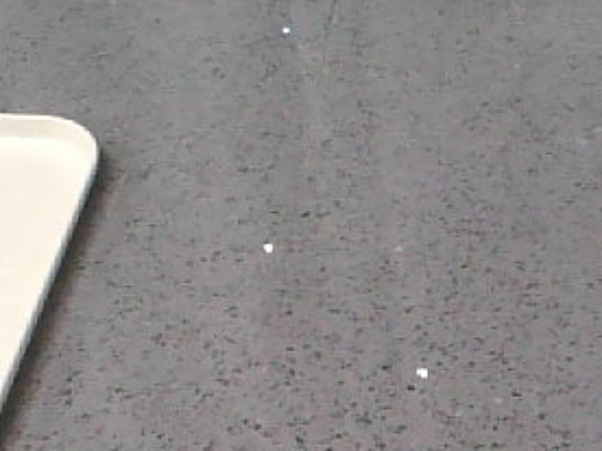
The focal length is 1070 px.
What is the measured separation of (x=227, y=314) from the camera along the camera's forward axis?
0.45m

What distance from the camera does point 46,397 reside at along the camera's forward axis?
0.42 m

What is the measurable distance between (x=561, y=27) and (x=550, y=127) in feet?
0.32

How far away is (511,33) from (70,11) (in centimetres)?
25.6

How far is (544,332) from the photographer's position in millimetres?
435

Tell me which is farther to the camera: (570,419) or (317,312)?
(317,312)

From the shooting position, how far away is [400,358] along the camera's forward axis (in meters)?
0.43

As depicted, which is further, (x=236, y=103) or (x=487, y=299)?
(x=236, y=103)

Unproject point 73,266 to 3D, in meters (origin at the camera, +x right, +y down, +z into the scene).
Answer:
(-0.099, 0.018, 0.474)

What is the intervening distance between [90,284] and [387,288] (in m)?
0.13

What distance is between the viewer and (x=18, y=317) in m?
0.45

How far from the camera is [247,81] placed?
580 mm

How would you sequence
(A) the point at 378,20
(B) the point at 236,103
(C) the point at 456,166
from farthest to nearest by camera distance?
(A) the point at 378,20 > (B) the point at 236,103 > (C) the point at 456,166

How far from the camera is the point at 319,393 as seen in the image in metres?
0.42

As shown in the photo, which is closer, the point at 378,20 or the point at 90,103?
the point at 90,103

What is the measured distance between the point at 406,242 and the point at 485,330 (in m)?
0.06

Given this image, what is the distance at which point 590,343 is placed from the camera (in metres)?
0.43

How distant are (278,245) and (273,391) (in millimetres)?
85

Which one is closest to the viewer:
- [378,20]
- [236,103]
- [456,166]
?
[456,166]

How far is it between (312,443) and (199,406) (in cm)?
4.7

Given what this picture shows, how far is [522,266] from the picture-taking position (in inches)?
18.27

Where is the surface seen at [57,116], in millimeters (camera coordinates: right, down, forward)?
(-125, -56, 561)

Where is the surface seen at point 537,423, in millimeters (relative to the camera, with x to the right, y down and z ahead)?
(89, 75, 400)
